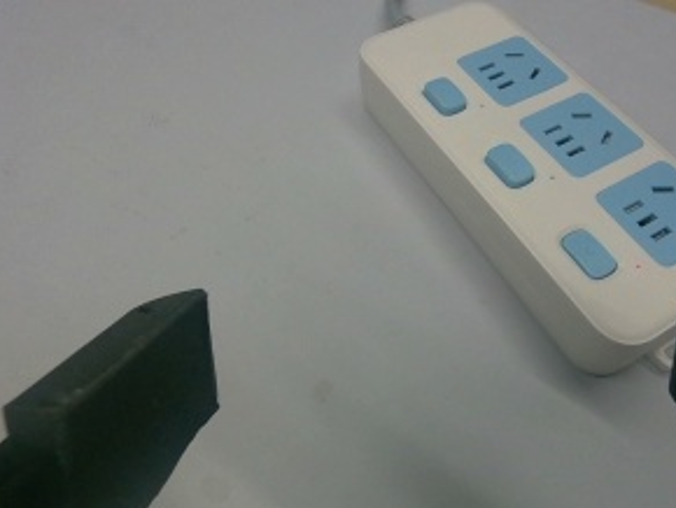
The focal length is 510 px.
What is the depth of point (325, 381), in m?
0.17
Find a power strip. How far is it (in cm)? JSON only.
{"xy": [555, 175], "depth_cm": 17.7}
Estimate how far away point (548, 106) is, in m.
0.19
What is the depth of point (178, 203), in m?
0.21
